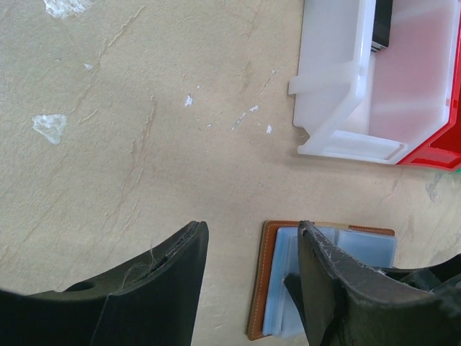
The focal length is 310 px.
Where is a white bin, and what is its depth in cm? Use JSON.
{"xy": [367, 117], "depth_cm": 32.4}
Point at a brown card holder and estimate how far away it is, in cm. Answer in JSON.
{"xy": [272, 225], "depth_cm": 26.5}
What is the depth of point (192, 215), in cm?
22.9
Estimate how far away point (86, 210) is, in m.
0.19
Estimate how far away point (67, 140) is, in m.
0.18
